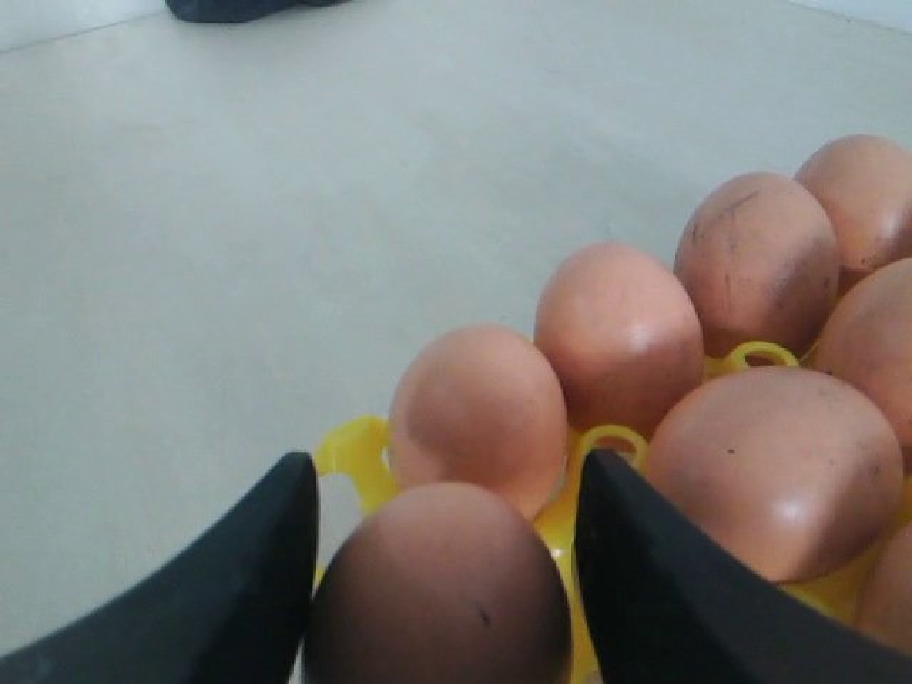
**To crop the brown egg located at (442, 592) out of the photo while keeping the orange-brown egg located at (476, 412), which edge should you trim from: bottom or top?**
Bottom

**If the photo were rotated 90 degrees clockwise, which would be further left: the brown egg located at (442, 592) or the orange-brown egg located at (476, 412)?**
The brown egg

